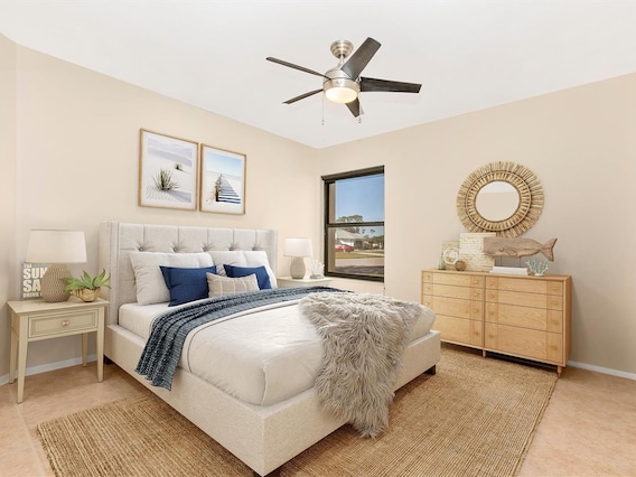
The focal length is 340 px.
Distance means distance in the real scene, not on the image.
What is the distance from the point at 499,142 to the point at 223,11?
2.89m

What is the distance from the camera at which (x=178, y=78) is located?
3.12m

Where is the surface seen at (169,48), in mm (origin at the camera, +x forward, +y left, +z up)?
(2617, 1139, 1458)

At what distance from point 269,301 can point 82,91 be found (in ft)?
8.08

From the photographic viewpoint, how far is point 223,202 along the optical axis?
3978mm

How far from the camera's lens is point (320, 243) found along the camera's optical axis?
523 cm

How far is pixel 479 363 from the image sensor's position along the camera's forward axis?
9.97ft

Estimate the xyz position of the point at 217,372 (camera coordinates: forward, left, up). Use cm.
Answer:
(173, 51, -68)

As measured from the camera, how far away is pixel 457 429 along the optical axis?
1983 mm

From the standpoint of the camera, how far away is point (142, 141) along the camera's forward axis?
332cm

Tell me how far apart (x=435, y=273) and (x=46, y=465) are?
3.21m

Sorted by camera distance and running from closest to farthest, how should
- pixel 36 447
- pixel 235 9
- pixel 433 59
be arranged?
pixel 36 447, pixel 235 9, pixel 433 59

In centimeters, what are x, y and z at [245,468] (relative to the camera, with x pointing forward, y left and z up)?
(164, 35, -111)

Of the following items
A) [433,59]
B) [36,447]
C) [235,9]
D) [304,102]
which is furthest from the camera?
[304,102]

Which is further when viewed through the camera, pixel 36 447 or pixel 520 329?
pixel 520 329

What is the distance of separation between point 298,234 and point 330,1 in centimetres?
322

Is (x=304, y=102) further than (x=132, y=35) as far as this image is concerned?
Yes

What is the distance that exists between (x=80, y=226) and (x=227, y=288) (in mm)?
1398

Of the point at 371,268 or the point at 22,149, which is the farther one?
the point at 371,268

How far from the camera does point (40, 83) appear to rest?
2.77 m

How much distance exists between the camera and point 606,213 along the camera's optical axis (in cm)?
291

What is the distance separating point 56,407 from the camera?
2242 mm

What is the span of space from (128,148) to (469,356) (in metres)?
3.83
